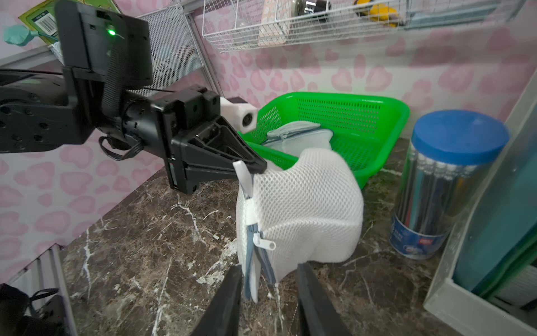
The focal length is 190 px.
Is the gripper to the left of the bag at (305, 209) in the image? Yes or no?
Yes.
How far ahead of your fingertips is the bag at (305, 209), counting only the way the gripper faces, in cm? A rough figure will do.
9cm.
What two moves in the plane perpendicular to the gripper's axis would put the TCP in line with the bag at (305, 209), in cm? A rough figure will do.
4cm to the right; 3cm down.
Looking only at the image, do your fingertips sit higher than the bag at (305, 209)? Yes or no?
No.
